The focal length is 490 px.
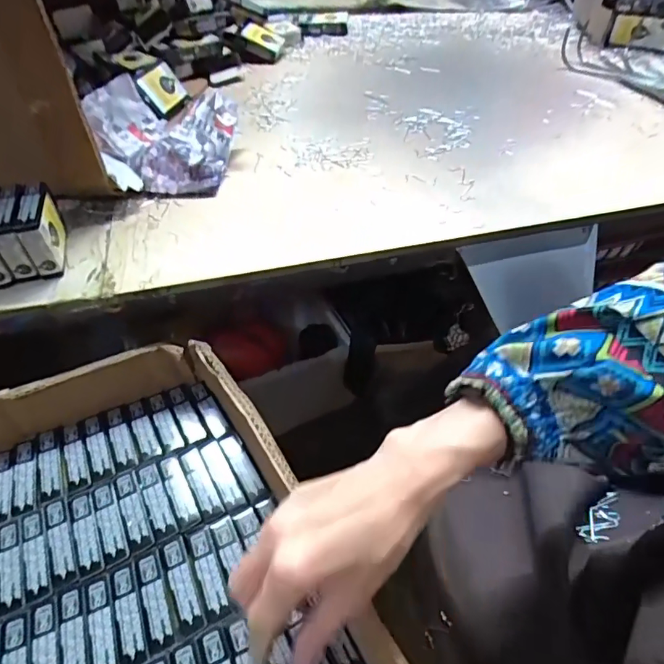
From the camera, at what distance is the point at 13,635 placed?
1.154ft

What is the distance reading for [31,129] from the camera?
1.521ft

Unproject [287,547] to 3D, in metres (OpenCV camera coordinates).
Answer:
(-0.023, 0.114, 0.262)

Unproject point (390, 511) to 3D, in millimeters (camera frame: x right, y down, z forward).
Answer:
(32, 98, 269)

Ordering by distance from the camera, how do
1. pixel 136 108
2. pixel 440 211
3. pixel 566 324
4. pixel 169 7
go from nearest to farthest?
pixel 566 324, pixel 440 211, pixel 136 108, pixel 169 7

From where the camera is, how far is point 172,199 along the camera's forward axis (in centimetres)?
52.3

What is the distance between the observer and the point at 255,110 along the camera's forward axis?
2.192 feet

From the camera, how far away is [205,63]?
0.718 m

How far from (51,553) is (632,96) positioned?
84.8cm

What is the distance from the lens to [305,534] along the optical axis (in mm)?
265

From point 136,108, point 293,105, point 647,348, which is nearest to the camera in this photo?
point 647,348

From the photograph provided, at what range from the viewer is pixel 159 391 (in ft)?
1.595

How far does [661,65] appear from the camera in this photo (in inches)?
30.39

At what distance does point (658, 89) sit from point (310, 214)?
50.8 cm

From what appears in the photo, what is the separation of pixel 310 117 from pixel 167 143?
0.683 feet

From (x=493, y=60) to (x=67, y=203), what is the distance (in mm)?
713

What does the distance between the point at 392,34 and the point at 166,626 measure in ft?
2.984

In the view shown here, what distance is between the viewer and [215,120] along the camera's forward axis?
1.813 ft

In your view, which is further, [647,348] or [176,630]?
[176,630]

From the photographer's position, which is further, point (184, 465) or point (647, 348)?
point (184, 465)

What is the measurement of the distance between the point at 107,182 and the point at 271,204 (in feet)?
0.566

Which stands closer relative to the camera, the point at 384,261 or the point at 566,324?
the point at 566,324

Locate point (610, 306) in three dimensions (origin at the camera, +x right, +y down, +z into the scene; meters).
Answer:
(0.168, -0.015, 0.298)
